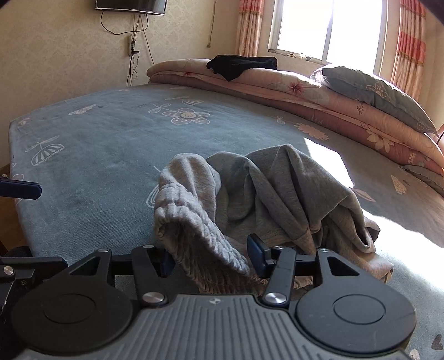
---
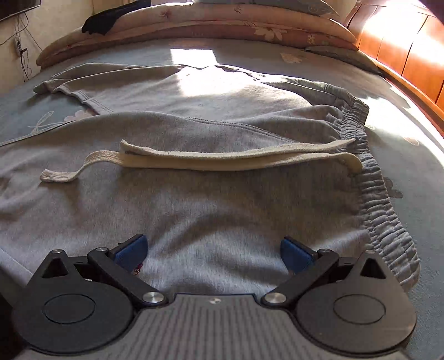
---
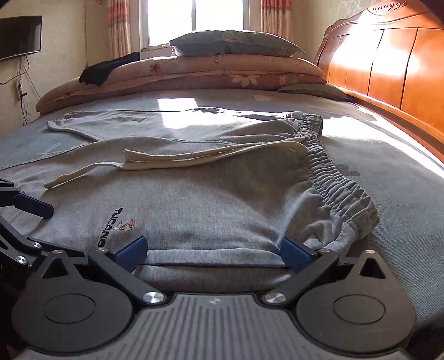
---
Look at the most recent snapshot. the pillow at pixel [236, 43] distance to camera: 0.86 m
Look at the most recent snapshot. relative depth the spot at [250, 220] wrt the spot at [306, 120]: -0.19 m
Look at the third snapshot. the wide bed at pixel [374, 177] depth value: 0.23 m
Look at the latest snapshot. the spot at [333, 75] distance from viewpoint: 1.07 m
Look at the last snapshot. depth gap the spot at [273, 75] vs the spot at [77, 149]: 0.63 m
